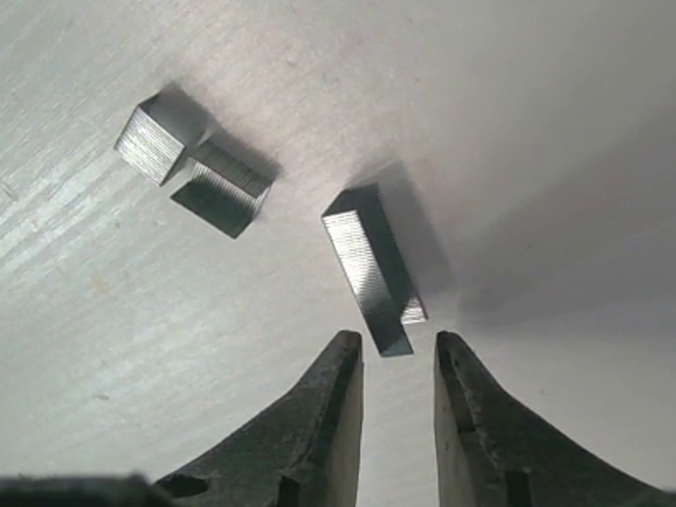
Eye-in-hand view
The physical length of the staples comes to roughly 3.8cm.
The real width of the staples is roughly 1.2cm.
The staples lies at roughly 14.7cm from the camera.
